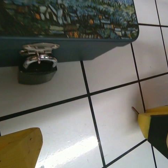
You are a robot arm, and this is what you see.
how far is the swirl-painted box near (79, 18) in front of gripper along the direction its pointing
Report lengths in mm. Still 35 mm.
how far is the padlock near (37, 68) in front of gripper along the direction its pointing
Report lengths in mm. Still 43 mm.
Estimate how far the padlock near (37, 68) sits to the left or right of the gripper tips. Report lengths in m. Something like 0.057 m left.
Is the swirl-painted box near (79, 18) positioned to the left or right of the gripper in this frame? Left, judging by the image.
